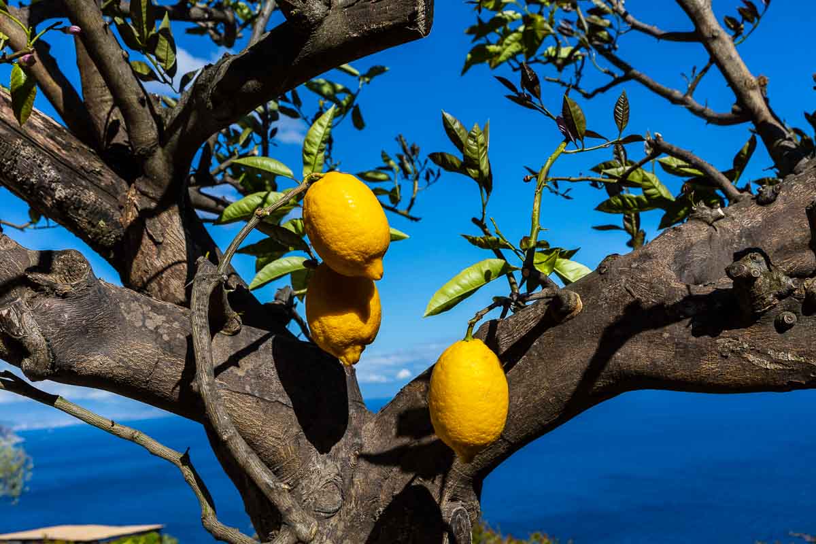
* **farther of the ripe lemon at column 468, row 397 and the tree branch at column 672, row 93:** tree branch
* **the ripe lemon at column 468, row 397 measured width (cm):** 5.5
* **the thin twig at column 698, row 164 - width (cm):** 1.0
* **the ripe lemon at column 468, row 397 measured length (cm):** 8.3
